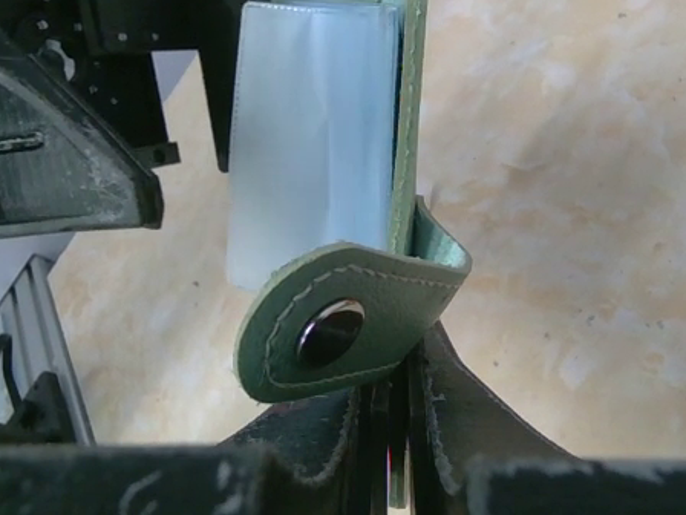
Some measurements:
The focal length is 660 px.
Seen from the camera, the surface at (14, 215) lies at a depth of 7.6 in.
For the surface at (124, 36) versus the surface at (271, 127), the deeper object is the surface at (124, 36).
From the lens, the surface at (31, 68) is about 6.7 in away.
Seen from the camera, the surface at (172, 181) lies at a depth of 23.2 in.
